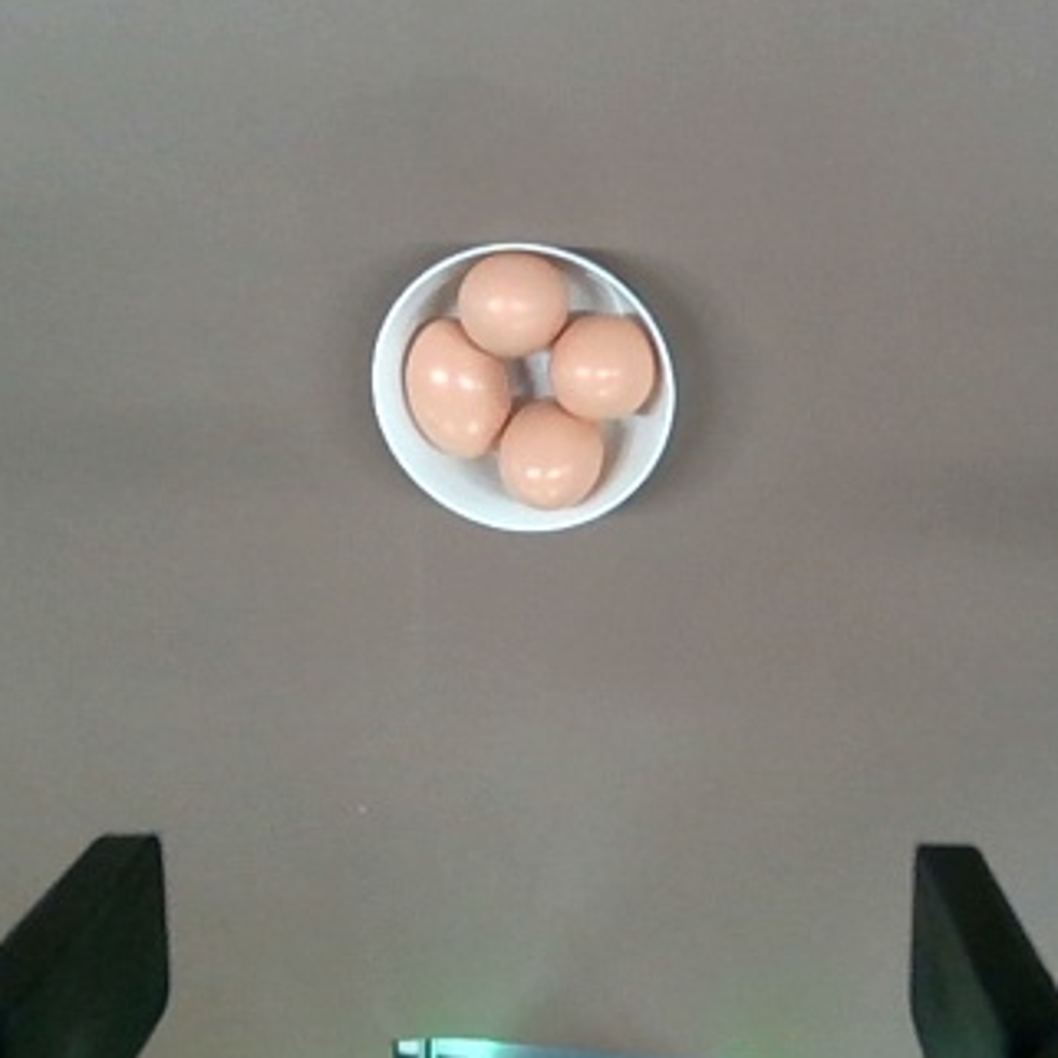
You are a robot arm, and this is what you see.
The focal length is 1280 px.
[request] Can the hand, opened 30 mm, get around the tan-orange egg at pixel (548, 449)? (yes/no)
[reply] No
[request] distance camera the tan-orange egg at pixel (548, 449)
Report lengths in mm. Digits only.
[reply] 499
[request] Find the depth of the white bowl at pixel (463, 482). Report lengths in mm. Digits only.
[reply] 526
